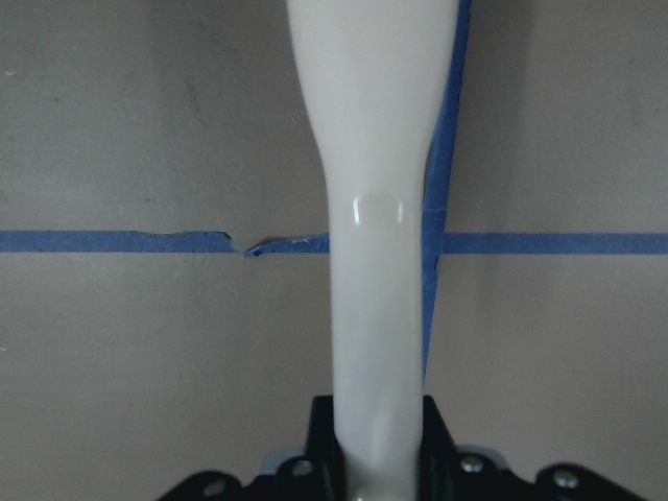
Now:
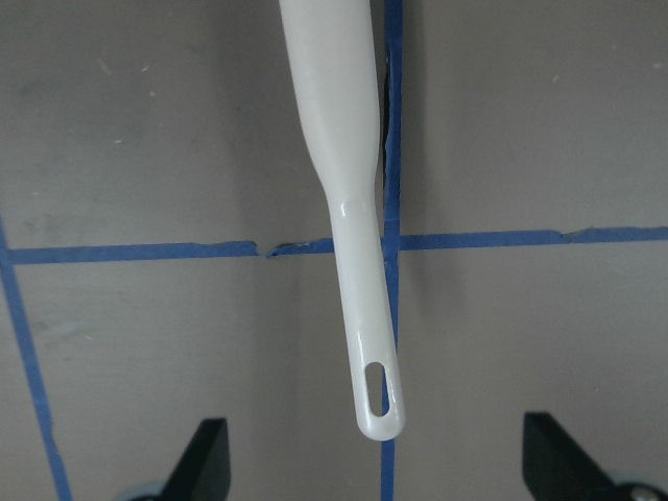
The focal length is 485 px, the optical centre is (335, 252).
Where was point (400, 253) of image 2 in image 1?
[443, 257]
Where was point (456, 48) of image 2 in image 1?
out of view
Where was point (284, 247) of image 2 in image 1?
[272, 243]
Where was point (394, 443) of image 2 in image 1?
hidden
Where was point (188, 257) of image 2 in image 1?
[131, 250]
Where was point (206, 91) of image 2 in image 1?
out of view
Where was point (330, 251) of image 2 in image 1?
hidden
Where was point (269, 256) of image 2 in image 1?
[250, 254]
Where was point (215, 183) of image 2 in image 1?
[167, 144]
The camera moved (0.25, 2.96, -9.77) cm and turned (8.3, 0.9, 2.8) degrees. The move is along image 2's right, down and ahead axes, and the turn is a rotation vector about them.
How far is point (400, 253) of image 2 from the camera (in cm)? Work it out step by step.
Same point in image 1: (443, 257)
Lens distortion: small
With the camera's turn undone = (443, 257) rotated by (-8.3, -0.9, -2.8) degrees = (438, 323)
Parallax in y = 323 - 253 = 70 px
Pixels from centre = 323 - 252 = 71 px
Depth = (focal length * move down - pixels from centre * move ahead) / parallax = (485 * 2.96 - 71 * (-9.77)) / 70 = (1435.6 - (-693.67)) / 70 = 2129.27 / 70 = 30.4 cm
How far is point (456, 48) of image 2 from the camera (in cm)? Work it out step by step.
Same point in image 1: out of view, so can't triangulate
Estimated depth ≈ 26.5 cm
